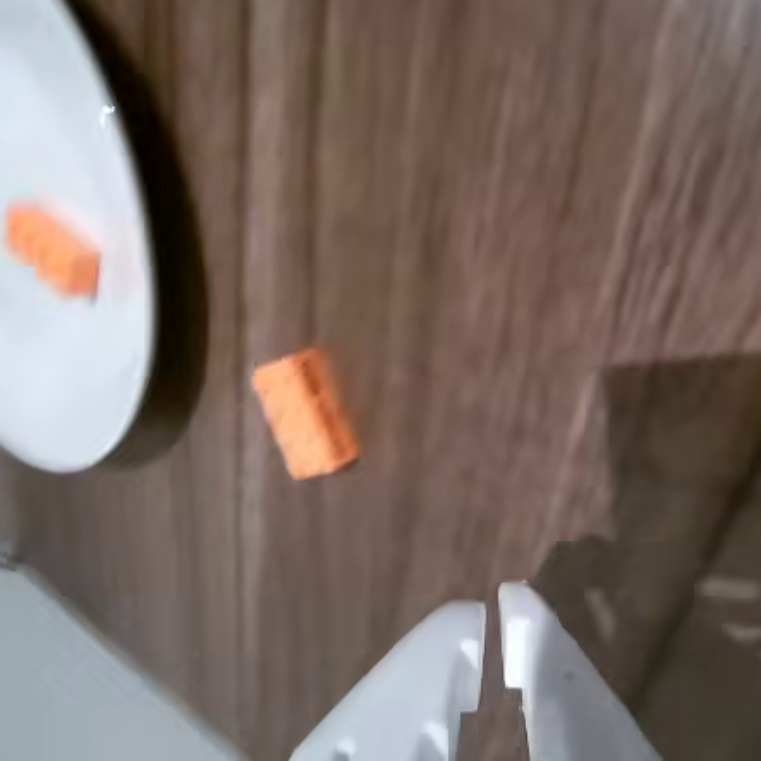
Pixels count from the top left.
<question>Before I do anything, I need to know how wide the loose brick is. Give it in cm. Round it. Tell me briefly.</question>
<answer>2cm, roughly.</answer>
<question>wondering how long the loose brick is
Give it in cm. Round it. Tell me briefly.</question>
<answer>Looks like 4cm.</answer>
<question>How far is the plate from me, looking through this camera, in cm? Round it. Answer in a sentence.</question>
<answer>The plate sits about 26cm away.</answer>
